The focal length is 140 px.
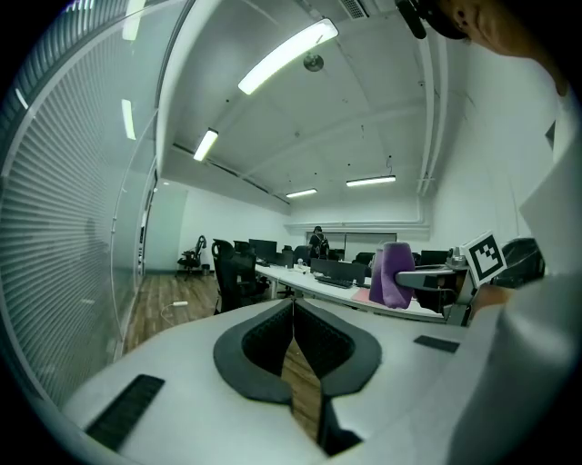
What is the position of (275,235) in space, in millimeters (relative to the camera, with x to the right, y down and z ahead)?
(-735, 166, 5700)

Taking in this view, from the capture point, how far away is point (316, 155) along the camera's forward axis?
322.5 centimetres

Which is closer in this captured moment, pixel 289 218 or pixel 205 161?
pixel 205 161

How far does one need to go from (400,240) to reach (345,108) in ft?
12.667

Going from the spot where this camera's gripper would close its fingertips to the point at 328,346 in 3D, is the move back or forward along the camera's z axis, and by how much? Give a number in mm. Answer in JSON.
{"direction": "back", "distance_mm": 44}

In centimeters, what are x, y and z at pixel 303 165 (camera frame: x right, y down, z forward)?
(30.7, -191.7, 374.5)

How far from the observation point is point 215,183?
388.0 cm

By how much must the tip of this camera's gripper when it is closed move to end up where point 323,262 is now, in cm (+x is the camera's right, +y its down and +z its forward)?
(43.5, 40.0, 182.3)

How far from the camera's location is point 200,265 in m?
3.466

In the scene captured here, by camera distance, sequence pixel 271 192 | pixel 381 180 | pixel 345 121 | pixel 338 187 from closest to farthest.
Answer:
pixel 345 121, pixel 381 180, pixel 338 187, pixel 271 192

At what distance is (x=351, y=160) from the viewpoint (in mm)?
3148

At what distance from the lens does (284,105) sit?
1980 mm

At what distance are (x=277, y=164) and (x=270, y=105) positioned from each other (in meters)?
1.891

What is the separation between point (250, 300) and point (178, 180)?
3788mm

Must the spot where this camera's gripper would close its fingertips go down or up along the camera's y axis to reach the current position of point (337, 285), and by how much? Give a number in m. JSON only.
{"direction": "down", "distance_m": 0.552}

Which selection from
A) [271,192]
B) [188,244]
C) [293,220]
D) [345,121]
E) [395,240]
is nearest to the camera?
[345,121]

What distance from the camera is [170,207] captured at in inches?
113.88

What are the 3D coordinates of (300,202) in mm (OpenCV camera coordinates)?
(353, -1335, 6062)

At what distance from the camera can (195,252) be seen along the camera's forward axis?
3100 millimetres

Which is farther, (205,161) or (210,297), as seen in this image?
(205,161)

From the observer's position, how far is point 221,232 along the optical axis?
13.174 ft

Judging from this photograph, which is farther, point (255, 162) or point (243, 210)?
point (243, 210)

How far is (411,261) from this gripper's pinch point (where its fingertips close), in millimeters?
236

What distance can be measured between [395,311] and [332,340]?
1189 mm

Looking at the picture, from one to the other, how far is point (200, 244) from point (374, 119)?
4.702m

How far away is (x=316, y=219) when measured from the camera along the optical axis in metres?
5.354

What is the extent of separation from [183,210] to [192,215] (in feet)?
0.969
